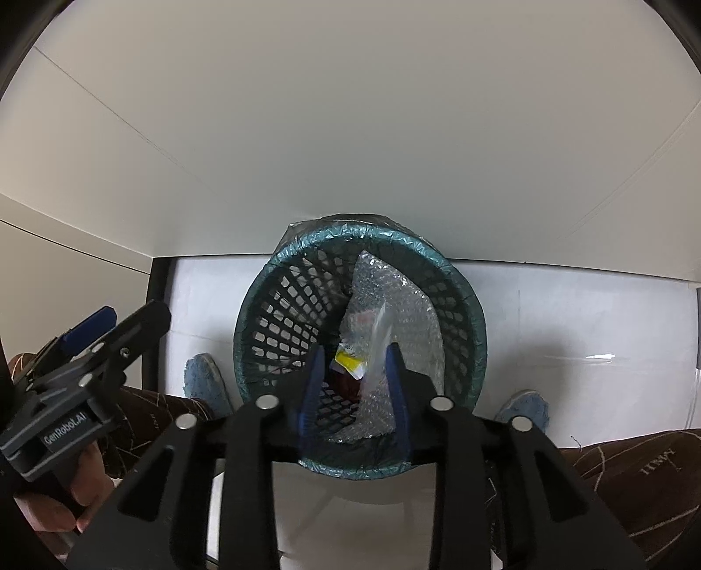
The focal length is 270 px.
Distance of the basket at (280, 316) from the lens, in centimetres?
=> 35.7cm
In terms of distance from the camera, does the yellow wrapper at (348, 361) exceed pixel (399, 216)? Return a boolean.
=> true
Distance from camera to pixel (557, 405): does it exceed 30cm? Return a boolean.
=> true
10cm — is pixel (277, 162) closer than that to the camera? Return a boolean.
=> false
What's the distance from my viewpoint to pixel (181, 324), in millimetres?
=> 618mm
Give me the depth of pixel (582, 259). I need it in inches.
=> 12.6in
